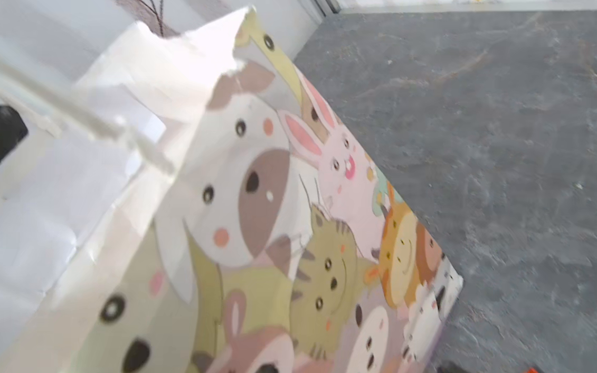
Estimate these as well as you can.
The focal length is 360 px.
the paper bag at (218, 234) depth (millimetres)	122
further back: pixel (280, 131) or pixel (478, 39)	pixel (478, 39)
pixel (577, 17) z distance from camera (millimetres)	342
